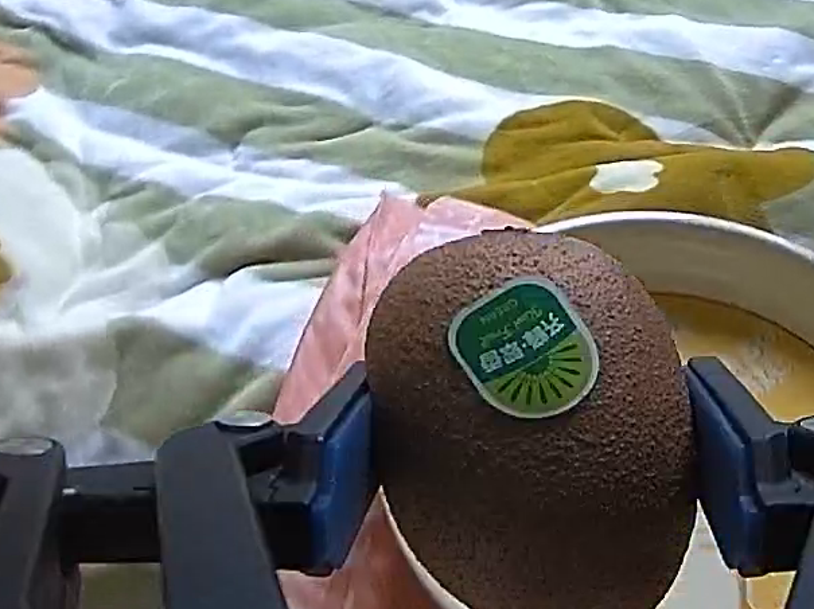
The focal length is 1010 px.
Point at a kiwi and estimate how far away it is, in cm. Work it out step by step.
Position in the image: (532, 413)
Endpoints: (377, 456), (691, 420)
Apparent span = sqrt((691 - 377)^2 + (456 - 420)^2) = 316 px
True span: about 4.2 cm
Depth = focal length * true span / apparent span = 1010 * 4.2 / 316 = 13.4 cm
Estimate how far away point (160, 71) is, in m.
0.806
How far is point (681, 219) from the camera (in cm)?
38.4
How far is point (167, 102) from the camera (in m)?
0.775
